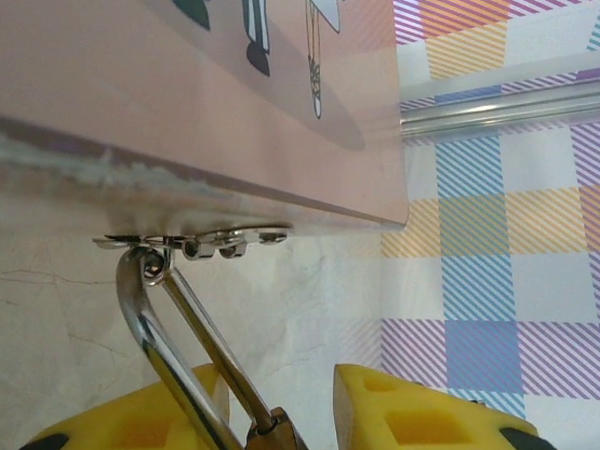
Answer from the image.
Q: Figure out whether pixel 424,207 or pixel 399,21 is nearer the camera.
A: pixel 399,21
Q: distance between pixel 364,341 and pixel 399,21 in cm?
A: 35.7 cm
Q: how about pixel 364,341, is it farther than 25 cm from the camera
(Y/N)
A: Y
Q: Tell me the distance between the camera and pixel 395,303. Give it in cm.
A: 61.6 cm
Q: How far would I have to move to get from pixel 96,385 to pixel 356,338 in a straight line in cm?
A: 33.4 cm
Q: Does pixel 96,385 fall at a range of less than 7 cm from the camera? (Y/N)
A: N
